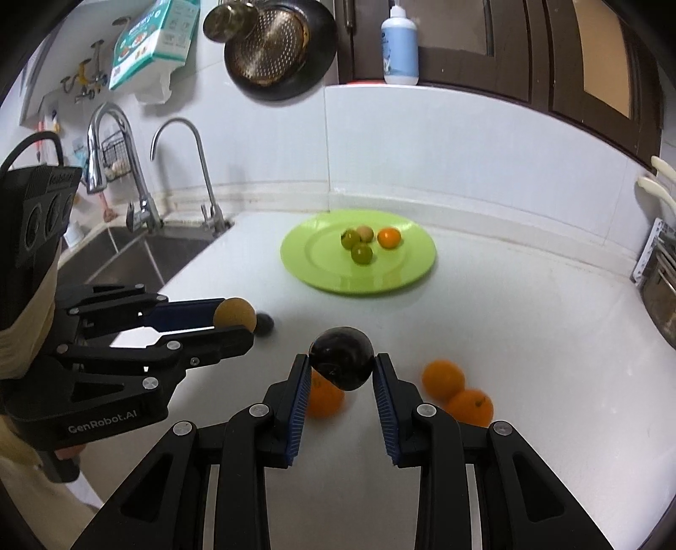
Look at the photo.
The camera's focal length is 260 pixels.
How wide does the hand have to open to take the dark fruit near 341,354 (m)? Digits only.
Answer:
0.029
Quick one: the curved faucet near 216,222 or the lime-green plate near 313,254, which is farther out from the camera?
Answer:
curved faucet
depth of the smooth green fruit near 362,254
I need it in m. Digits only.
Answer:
0.334
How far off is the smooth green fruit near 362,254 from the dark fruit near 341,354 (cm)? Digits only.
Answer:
24.0
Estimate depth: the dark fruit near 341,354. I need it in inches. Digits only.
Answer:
4.2
